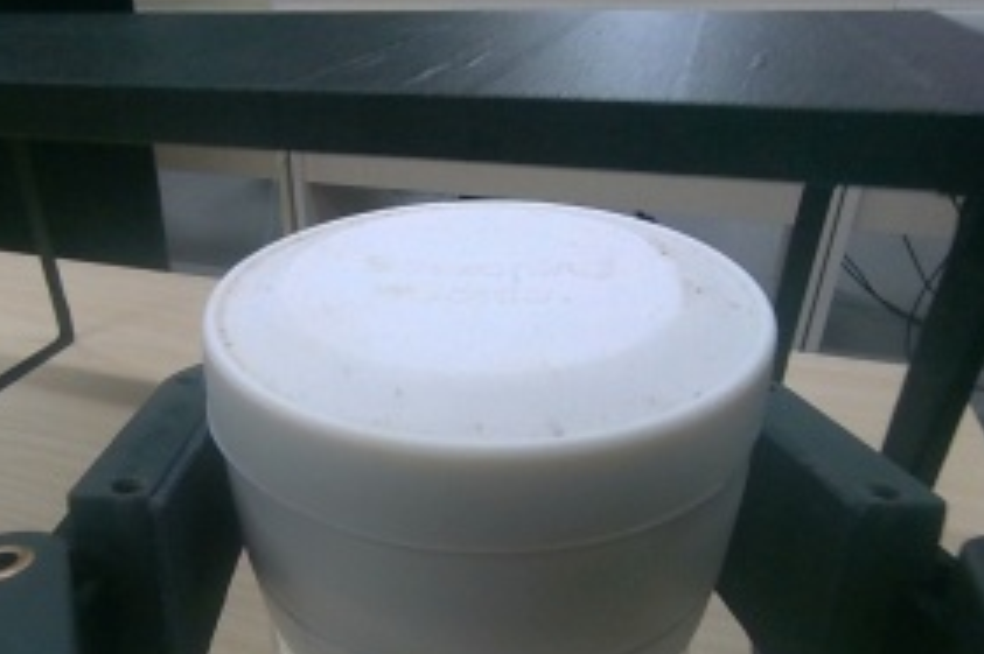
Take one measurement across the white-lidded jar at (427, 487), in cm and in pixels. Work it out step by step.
Actual size ~ 4.8 cm
Opposite edges: (232, 487), (744, 487)
Apparent size = 744 - 232 = 512 px
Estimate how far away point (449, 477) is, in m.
0.06
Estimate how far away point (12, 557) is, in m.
0.07
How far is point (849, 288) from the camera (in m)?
1.98
